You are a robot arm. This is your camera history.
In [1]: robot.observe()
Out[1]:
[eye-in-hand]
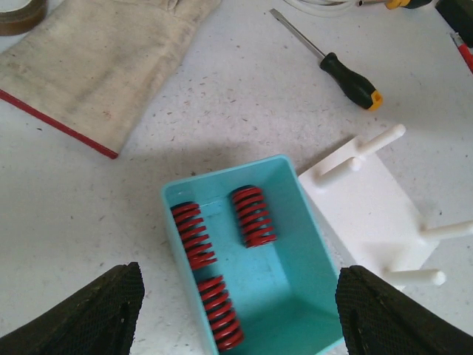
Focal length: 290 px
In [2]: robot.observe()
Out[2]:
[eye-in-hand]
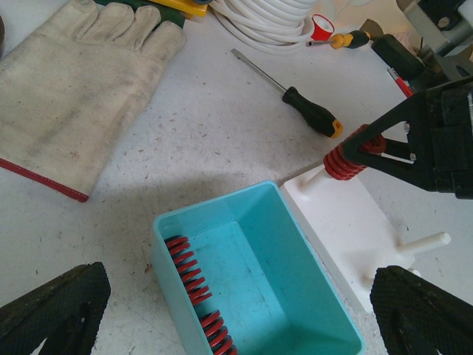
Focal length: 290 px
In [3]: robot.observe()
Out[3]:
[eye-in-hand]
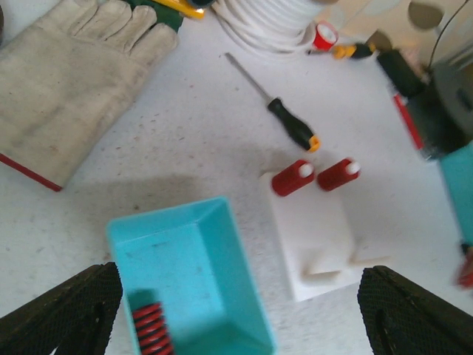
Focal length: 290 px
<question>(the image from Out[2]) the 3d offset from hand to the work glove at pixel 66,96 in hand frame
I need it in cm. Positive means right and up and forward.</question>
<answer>[-16.5, +2.8, +20.0]</answer>
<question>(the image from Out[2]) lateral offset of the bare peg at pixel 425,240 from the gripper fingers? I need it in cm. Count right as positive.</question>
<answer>+20.8</answer>
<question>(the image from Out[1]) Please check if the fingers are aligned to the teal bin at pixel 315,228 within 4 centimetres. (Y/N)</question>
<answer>N</answer>
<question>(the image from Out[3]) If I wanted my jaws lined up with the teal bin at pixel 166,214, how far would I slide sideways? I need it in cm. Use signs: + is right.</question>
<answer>-6.8</answer>
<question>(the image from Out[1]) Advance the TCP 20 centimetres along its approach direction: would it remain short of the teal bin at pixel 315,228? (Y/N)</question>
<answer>N</answer>
